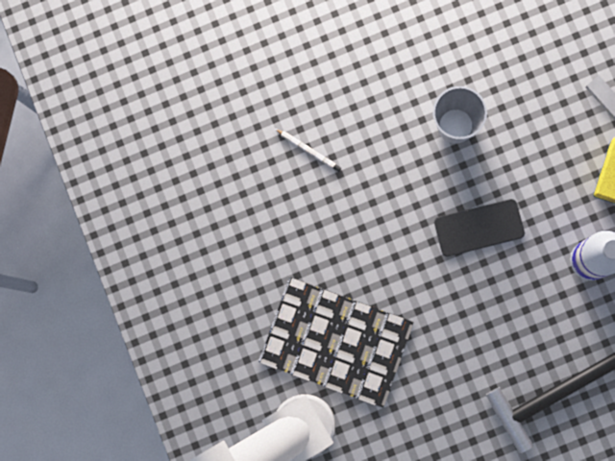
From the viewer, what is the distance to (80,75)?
1997 mm

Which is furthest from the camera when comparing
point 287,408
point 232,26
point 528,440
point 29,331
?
point 29,331

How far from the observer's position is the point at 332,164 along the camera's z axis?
1.940m

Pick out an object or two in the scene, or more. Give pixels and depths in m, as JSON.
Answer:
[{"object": "phone", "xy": [479, 228], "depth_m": 1.911}, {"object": "hammer", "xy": [543, 400], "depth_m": 1.854}]

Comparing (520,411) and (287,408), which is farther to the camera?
(520,411)

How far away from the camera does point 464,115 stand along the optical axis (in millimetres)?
1939

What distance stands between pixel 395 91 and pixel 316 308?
402mm

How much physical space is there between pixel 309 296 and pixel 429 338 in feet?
0.704

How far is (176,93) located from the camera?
1.982 m

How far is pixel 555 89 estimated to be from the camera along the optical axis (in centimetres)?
193.8

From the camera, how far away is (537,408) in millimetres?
1855

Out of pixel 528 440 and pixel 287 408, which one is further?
pixel 528 440

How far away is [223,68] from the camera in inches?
78.00

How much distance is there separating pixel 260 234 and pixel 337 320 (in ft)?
0.654

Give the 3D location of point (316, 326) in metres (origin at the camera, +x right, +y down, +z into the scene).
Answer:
(0.016, 0.163, 1.909)

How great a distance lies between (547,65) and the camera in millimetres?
1944

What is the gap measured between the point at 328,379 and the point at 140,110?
22.65 inches

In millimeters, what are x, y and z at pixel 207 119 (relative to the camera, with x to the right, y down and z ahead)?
(-177, -195, 1973)
